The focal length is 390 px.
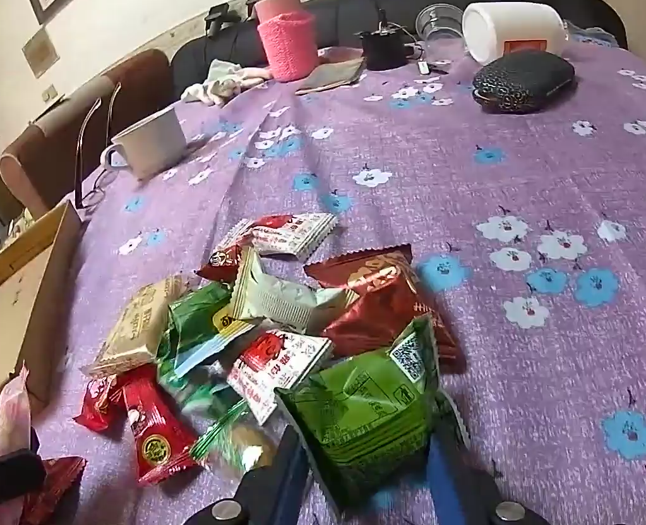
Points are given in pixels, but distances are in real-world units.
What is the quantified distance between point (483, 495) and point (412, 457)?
0.039 metres

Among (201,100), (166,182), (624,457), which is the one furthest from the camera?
(201,100)

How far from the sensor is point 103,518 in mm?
139

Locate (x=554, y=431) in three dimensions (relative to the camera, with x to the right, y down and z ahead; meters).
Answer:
(0.075, 0.052, 0.100)

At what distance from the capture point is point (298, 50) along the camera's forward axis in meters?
0.549

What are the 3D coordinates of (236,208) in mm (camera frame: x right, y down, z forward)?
(-68, -44, 300)

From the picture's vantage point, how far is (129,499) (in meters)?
0.142

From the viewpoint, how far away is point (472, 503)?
0.226ft

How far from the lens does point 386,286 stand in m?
0.140

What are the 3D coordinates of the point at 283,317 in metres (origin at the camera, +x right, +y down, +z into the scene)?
(-0.015, 0.021, 0.148)

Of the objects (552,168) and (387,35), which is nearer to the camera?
(552,168)

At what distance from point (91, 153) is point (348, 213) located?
1538 millimetres

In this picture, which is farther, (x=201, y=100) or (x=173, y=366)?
(x=201, y=100)

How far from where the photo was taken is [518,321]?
0.135 metres

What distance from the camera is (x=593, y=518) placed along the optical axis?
74mm

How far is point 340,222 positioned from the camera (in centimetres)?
22.8

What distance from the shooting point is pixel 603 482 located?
8.0 centimetres

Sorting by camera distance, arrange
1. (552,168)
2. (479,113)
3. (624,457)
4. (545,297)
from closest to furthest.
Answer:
(624,457) → (545,297) → (552,168) → (479,113)

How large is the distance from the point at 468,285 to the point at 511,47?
33.0 cm

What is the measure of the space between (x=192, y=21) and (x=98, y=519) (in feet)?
6.455

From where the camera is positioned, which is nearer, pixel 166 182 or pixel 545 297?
pixel 545 297

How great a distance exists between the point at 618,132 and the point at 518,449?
0.213 m

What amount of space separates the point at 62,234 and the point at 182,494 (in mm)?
387
